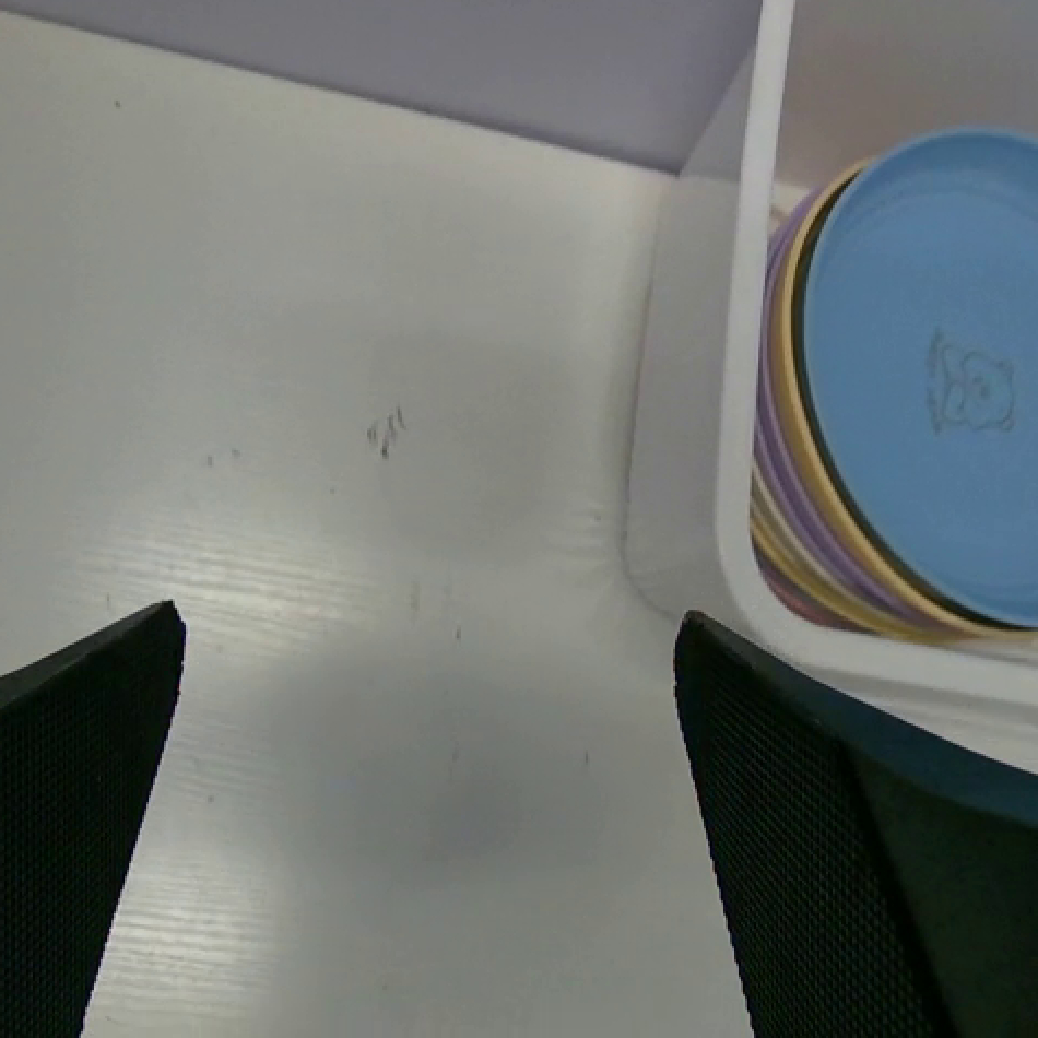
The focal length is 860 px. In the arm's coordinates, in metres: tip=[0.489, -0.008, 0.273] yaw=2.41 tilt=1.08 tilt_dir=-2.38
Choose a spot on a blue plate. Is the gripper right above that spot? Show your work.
Blue plate: at (982, 317)
Spot straight below the gripper: (361, 657)
Gap right in the picture: about 0.240 m
Gap up in the picture: about 0.137 m
Picture right, in the arm's axes = (cos(yaw), sin(yaw)) = (cos(2.41), sin(2.41)) = (-0.744, 0.668)
Picture up, in the arm's axes = (-sin(yaw), cos(yaw)) = (-0.668, -0.744)
Move = gap right * picture right + gap up * picture up = 0.240 * (-0.744, 0.668) + 0.137 * (-0.668, -0.744) = (-0.270, 0.058) m
Target = tip + move = (0.489, -0.008) + (-0.270, 0.058) = (0.219, 0.050) m
Distance to move = sqrt((-0.270)^2 + 0.058^2) = 0.276 m
Lined up (within 0.02 m)? 0.276 >= 0.02, so no
